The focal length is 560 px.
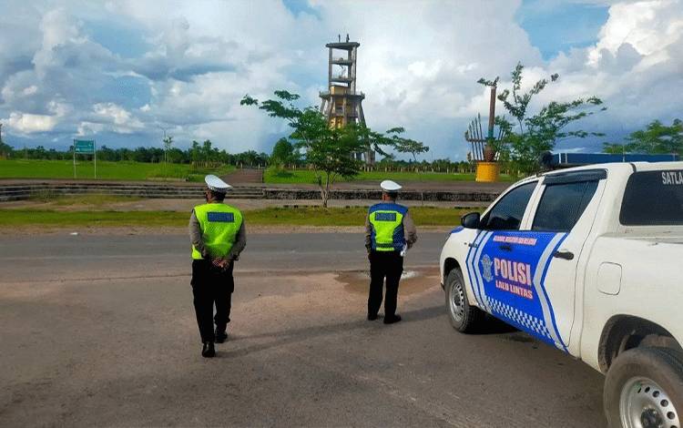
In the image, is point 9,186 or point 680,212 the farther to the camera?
point 9,186

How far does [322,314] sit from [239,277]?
9.63 ft

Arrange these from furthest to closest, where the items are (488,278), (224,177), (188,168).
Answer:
1. (188,168)
2. (224,177)
3. (488,278)

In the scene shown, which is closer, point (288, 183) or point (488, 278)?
point (488, 278)

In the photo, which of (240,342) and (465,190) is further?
(465,190)

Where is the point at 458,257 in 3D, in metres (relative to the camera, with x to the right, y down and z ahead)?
(1.27, 0.47, 6.07)

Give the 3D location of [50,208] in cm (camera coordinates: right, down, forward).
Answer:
(-1338, -27, 2575)

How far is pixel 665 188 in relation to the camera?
3994 mm

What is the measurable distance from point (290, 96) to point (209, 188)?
19.6 m

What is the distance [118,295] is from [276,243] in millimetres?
6730

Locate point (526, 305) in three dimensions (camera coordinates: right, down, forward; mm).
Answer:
(1492, 737, 4508)

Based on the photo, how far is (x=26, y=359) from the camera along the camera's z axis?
206 inches

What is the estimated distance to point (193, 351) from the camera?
5520mm

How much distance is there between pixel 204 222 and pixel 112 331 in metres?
1.94

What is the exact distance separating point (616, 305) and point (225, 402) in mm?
2840

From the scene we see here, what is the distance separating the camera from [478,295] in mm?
5570

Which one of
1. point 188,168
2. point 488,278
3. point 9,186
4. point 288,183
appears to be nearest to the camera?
point 488,278

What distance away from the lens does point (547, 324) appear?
421 centimetres

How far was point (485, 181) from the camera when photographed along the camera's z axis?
156 ft

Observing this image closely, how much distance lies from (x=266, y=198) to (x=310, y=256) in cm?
2161

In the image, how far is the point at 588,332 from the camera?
3.73 meters

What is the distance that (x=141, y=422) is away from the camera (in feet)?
12.9

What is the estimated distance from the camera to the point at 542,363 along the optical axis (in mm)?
5176
